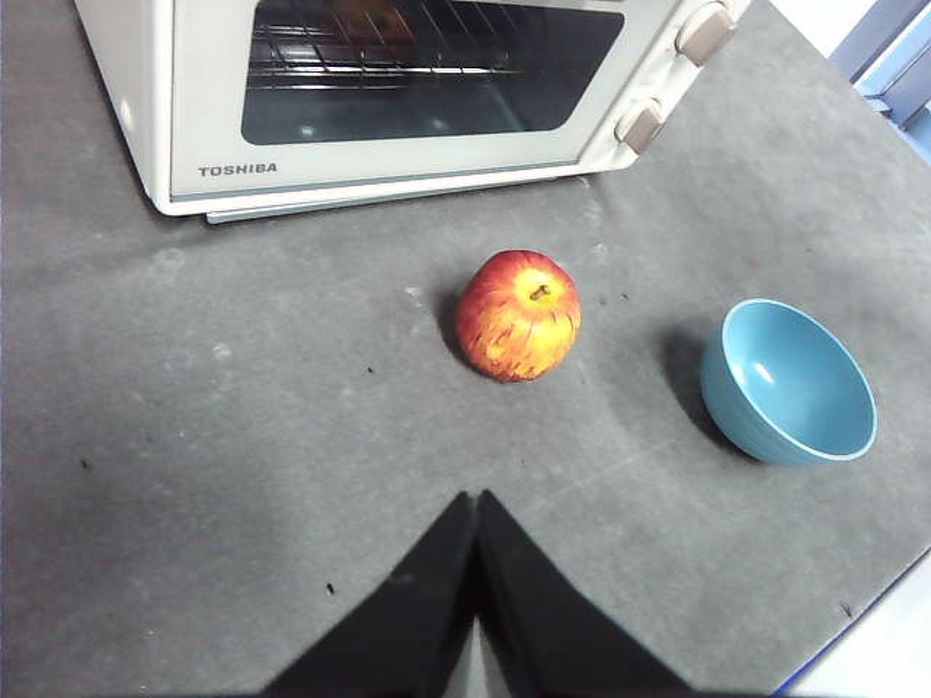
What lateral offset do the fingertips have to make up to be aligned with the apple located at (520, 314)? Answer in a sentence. The left/right gap between the gripper fingers and the apple located at (520, 314) measures 0.023 m to the right.
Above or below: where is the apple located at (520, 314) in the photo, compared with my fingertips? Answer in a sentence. In the photo, the apple located at (520, 314) is above the fingertips.
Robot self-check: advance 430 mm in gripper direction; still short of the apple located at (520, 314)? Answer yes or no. no
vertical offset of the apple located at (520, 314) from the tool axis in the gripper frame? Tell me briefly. It's 0.040 m down in the gripper's frame.
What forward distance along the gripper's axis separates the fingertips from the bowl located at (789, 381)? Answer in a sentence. The bowl located at (789, 381) lies ahead of the gripper tips, along the gripper axis, by 0.346 m.
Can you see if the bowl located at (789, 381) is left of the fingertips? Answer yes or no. no
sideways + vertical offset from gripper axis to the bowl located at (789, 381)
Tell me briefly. It's 0.229 m to the right and 0.122 m down.
